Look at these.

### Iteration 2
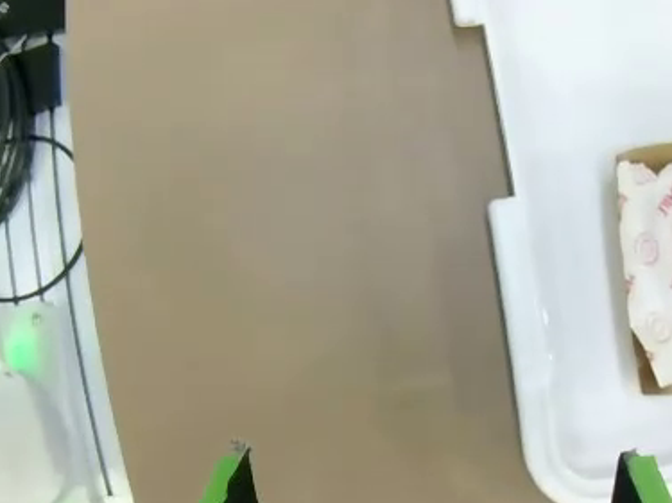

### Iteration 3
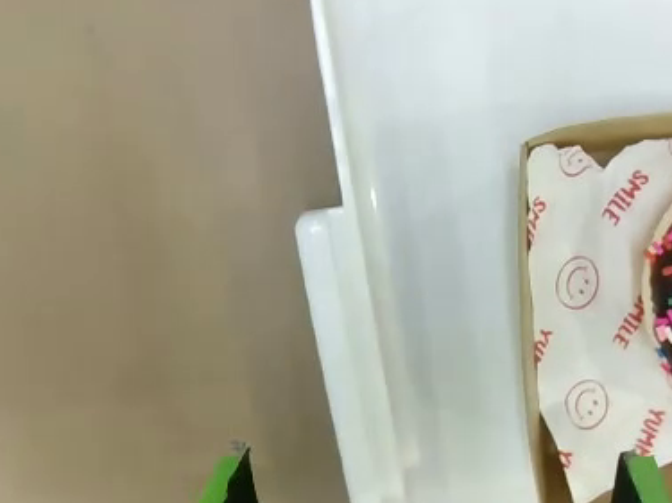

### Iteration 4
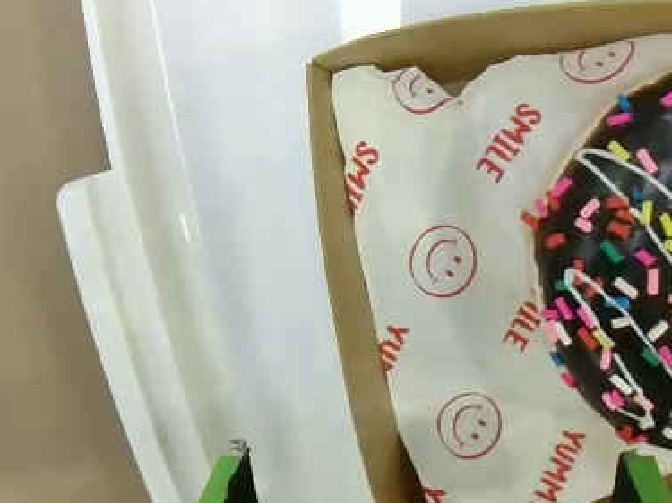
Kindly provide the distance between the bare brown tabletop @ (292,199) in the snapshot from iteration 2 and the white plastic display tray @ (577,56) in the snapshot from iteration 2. approx 185 millimetres

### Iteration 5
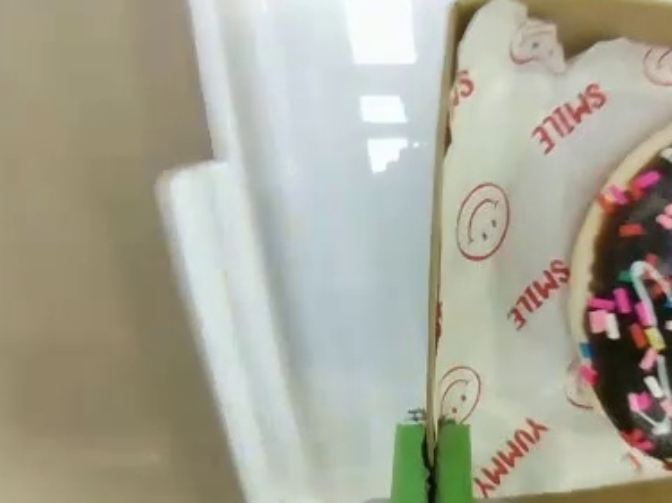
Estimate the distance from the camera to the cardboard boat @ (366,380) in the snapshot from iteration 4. Approximately 152 millimetres.

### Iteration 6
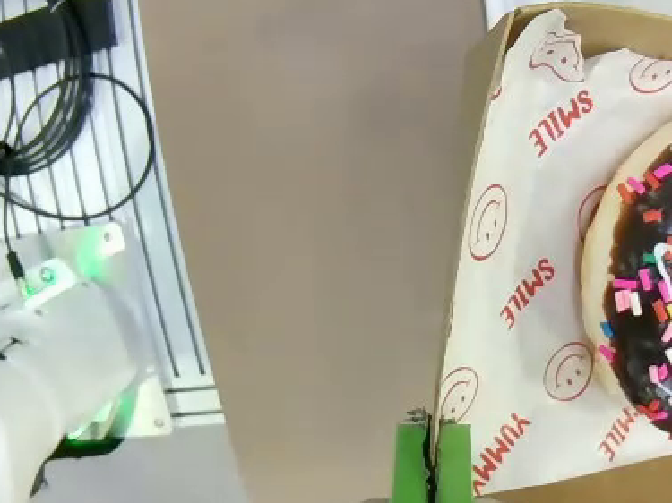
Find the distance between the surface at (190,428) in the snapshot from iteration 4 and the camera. 162 millimetres, roughly.
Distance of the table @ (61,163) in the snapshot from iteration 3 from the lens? I'd estimate 223 millimetres.
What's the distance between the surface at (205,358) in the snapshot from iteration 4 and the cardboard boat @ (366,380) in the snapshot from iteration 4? Roughly 46 millimetres in a straight line.
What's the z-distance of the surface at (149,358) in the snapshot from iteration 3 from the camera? It's roughly 236 millimetres from the lens.
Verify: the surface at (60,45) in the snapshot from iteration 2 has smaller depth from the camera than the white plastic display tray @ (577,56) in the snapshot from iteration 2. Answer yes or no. No.
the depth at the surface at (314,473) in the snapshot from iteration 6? 525 millimetres.
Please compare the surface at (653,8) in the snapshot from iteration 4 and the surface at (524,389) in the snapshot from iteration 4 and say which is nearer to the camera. The surface at (653,8) in the snapshot from iteration 4 is nearer.
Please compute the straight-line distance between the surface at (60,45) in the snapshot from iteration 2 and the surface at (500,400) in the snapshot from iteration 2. 484 millimetres
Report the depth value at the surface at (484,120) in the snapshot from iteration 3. It's 205 millimetres away.
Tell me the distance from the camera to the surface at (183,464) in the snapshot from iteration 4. I'd say 164 millimetres.
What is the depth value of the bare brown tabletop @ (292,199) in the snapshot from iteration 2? It's 368 millimetres away.
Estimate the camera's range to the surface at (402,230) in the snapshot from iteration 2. About 361 millimetres.
